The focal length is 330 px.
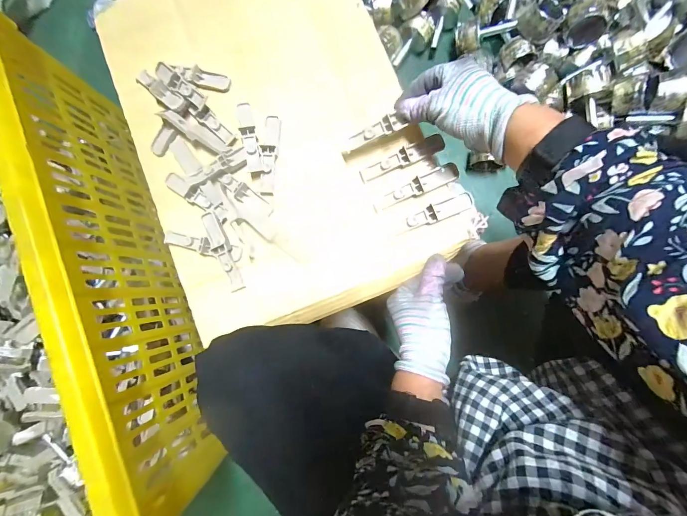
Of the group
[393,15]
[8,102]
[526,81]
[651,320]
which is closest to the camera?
[651,320]

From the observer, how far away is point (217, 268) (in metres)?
0.400

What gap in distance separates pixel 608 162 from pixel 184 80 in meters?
0.450

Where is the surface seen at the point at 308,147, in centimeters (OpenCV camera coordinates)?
(-4.3, -13.7, 40.4)

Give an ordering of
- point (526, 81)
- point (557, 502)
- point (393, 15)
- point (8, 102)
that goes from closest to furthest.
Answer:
1. point (557, 502)
2. point (8, 102)
3. point (526, 81)
4. point (393, 15)

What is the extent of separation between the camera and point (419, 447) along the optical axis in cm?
28.0

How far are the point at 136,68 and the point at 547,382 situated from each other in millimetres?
647

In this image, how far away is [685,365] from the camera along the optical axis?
199 millimetres

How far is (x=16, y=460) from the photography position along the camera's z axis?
572mm

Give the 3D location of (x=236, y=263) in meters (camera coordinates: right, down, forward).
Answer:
(-0.132, 0.006, 0.402)

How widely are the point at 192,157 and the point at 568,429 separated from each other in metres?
0.501

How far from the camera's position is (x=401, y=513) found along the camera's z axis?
0.852ft

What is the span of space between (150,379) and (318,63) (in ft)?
1.509

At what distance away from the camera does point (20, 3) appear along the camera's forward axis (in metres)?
0.767

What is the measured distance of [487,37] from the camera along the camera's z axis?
0.639 metres

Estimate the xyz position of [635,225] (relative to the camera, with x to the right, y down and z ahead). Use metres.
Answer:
(0.196, -0.022, 0.220)

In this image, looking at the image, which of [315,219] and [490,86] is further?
[315,219]

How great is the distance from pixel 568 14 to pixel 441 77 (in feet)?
1.398

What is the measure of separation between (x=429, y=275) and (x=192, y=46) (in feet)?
1.417

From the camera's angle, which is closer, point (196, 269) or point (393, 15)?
point (196, 269)

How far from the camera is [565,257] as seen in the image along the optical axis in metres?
0.284

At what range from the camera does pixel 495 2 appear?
0.603 meters

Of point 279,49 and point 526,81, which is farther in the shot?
point 526,81
